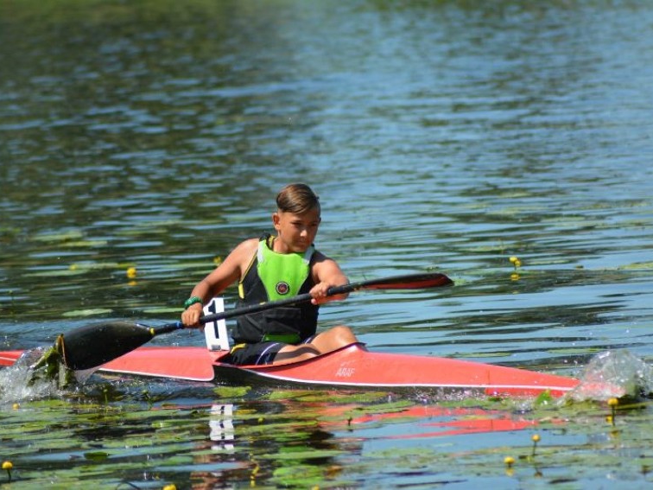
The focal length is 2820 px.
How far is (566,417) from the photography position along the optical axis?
657 inches

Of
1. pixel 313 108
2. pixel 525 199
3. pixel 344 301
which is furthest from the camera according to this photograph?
pixel 313 108

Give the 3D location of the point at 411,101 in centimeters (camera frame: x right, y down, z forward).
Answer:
(178, -300, 5896)

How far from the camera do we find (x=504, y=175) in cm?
3990

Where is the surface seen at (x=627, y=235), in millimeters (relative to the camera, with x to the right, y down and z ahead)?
(3203, -101, 30005)

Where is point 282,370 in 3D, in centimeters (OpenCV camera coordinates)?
(-31, 89, 2013)

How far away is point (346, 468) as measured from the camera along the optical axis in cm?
1517

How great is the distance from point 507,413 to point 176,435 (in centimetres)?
206

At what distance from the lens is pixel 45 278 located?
1180 inches

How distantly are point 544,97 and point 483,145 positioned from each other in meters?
11.0

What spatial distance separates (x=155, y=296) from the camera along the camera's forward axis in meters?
27.3

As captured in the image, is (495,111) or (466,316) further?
(495,111)

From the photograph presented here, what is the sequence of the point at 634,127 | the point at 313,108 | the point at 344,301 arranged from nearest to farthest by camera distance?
the point at 344,301, the point at 634,127, the point at 313,108

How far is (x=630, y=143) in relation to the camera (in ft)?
144

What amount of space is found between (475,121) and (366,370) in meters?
32.4

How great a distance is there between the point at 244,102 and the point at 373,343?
4039 centimetres

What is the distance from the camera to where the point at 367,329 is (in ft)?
78.3

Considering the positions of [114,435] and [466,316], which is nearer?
[114,435]

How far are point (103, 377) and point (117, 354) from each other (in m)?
0.89

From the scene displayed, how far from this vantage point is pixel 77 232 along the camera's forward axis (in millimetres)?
35354

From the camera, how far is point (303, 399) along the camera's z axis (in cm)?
1939

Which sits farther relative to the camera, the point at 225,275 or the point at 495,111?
the point at 495,111

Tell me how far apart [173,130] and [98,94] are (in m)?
15.1
